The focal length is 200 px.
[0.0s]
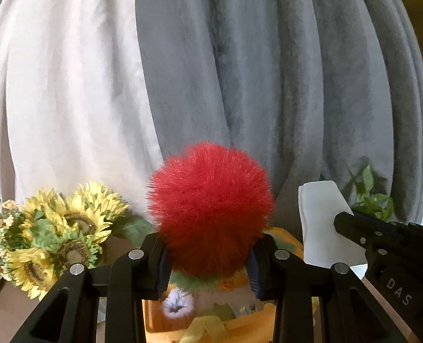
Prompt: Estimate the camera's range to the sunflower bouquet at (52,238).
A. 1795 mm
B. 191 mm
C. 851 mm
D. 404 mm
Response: B.

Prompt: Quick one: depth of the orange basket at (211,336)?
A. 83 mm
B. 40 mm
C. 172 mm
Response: C.

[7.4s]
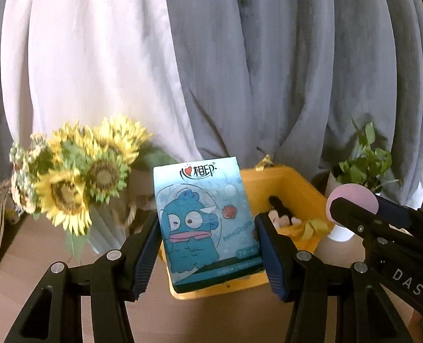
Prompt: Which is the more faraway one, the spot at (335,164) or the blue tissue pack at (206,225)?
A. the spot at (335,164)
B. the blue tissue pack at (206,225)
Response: A.

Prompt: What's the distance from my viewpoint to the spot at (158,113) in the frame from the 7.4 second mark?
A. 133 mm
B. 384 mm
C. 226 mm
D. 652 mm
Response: B.

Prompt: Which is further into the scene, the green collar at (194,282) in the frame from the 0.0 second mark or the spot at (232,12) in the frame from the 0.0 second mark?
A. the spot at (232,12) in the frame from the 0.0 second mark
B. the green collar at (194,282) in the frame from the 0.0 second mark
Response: A.

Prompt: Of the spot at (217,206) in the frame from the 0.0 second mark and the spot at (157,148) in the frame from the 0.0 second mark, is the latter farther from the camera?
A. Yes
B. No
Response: A.

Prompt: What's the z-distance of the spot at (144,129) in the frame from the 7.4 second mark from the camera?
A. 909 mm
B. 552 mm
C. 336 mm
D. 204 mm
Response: C.

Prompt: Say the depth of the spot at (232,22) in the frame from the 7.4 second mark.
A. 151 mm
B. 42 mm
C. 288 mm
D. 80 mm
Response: C.

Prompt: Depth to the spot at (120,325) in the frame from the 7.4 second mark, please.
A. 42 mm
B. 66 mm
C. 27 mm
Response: A.

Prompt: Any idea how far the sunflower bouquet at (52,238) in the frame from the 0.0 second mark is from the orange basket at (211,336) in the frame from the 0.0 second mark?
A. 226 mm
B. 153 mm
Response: A.

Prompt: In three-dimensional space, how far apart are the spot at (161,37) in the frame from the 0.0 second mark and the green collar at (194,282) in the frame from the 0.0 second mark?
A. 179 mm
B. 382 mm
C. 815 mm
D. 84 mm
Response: B.

